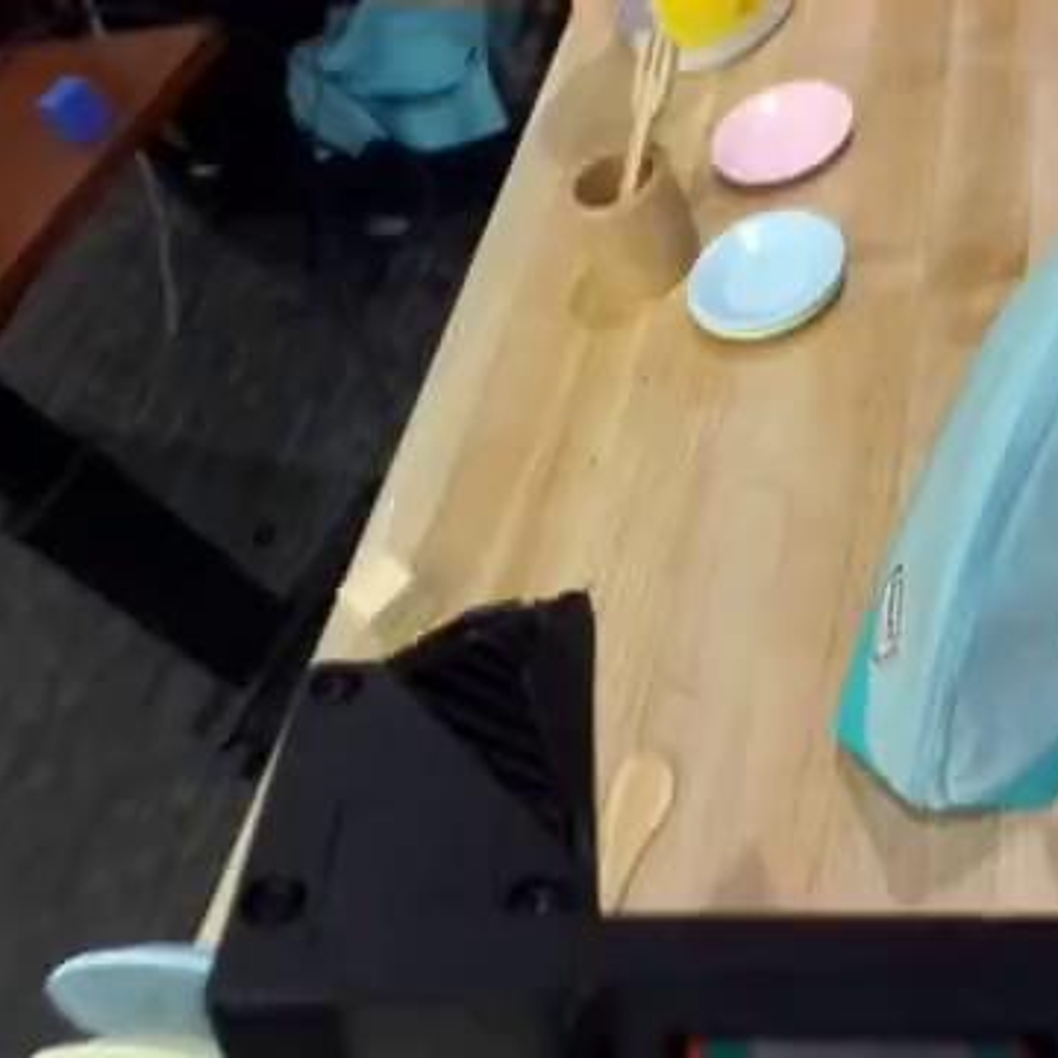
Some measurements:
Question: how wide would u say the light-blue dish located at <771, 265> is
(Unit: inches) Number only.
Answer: 3.0

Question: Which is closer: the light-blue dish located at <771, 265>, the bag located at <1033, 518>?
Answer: bag

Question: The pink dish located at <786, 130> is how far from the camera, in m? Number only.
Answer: 0.593

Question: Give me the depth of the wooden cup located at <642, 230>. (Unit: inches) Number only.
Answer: 21.2

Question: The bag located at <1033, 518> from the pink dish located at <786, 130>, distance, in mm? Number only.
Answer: 351

